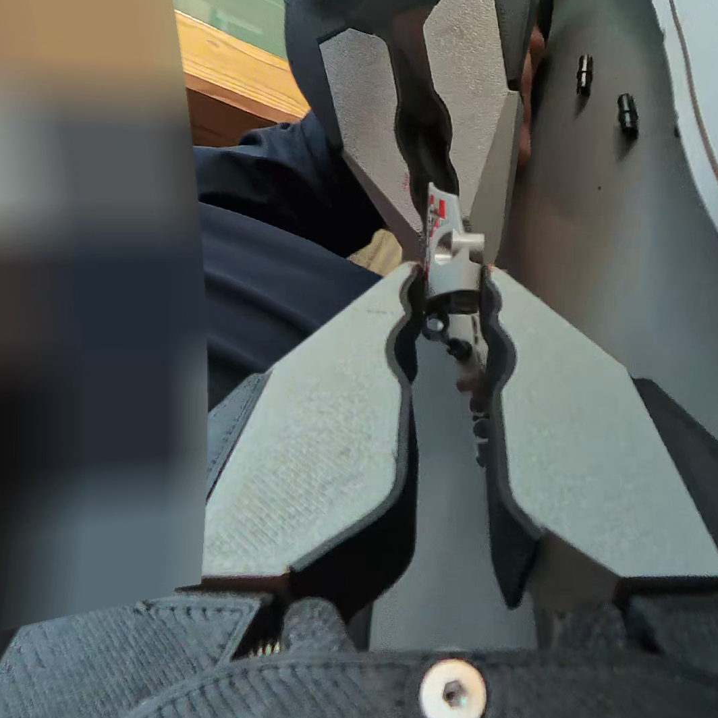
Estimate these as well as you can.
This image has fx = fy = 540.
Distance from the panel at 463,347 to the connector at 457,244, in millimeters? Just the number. 26
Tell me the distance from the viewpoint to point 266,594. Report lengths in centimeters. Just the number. 6.7
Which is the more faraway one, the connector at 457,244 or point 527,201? point 527,201
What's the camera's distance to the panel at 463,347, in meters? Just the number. 0.136
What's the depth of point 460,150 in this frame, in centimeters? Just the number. 16.5
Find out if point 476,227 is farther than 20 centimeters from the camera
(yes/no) no
